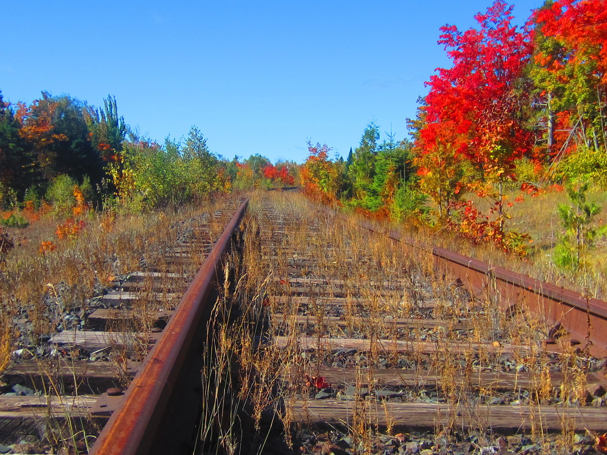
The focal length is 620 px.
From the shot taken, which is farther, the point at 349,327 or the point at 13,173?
the point at 13,173

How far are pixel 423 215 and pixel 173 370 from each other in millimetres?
8627

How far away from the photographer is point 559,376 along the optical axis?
115 inches

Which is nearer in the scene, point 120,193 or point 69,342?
point 69,342

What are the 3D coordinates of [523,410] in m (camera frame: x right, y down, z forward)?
(0.88, 0.73, 2.47)

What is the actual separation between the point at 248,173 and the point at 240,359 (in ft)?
147

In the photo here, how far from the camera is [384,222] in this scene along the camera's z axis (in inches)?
428

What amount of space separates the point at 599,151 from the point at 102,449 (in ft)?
71.3

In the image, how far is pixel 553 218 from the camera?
12.7m

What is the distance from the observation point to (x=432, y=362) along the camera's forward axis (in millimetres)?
3063

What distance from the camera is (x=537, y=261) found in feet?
23.3

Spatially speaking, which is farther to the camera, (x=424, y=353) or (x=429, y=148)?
(x=429, y=148)

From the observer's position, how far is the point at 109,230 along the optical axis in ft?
31.2

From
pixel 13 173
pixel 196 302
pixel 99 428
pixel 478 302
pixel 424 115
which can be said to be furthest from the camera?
pixel 13 173

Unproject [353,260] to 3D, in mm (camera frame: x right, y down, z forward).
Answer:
(513, 347, 6366)

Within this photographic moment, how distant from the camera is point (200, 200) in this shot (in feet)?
61.5

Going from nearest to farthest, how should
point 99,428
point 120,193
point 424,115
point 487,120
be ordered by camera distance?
point 99,428 → point 120,193 → point 487,120 → point 424,115

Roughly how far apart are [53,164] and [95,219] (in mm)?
35837

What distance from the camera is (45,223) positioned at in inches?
712

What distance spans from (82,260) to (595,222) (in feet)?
31.2

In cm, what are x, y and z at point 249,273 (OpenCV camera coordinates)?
(-46, 39, 524)

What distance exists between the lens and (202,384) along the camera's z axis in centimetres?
260

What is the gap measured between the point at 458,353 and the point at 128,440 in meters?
2.07
